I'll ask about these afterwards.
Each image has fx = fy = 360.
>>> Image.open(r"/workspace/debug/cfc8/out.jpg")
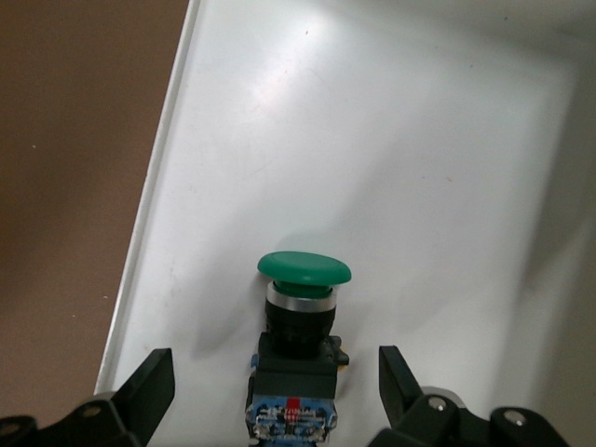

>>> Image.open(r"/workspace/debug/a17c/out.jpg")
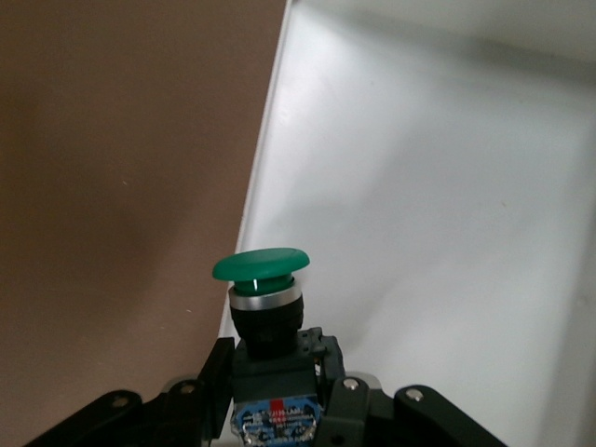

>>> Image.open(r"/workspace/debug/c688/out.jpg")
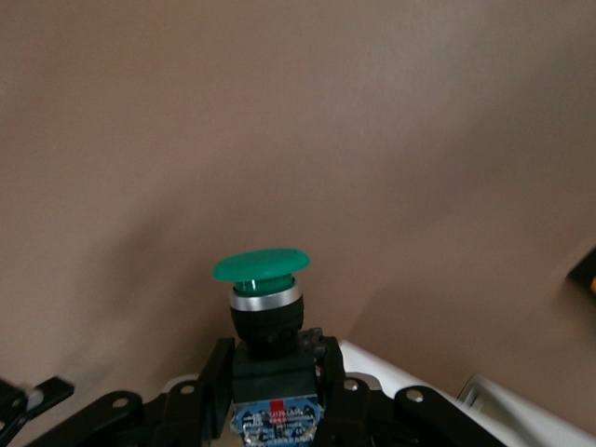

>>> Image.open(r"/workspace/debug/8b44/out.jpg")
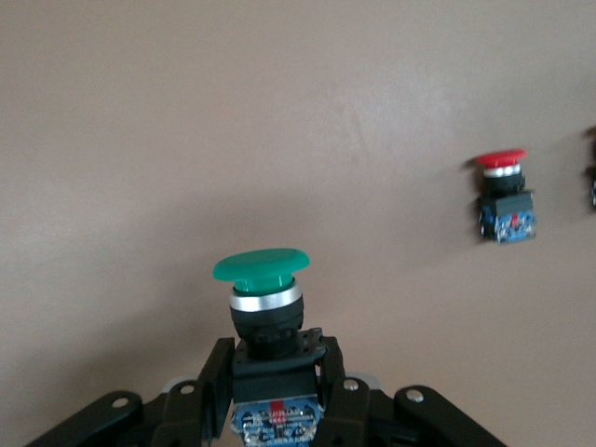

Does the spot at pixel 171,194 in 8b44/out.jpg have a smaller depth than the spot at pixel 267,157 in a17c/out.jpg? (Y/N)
N
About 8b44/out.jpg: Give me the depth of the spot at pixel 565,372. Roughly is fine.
About 36 cm
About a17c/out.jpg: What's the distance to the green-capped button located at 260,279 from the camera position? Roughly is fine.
About 13 cm
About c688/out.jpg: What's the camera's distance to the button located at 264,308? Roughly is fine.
About 13 cm
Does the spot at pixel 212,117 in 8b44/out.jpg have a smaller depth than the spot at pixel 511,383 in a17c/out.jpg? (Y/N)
N
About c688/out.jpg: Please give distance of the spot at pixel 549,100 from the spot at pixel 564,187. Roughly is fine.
About 9 cm
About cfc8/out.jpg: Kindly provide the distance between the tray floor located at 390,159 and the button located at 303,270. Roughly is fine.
About 7 cm
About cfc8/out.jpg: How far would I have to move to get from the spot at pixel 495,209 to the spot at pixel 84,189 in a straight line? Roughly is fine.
About 25 cm
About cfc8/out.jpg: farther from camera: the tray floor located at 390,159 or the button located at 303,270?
The tray floor
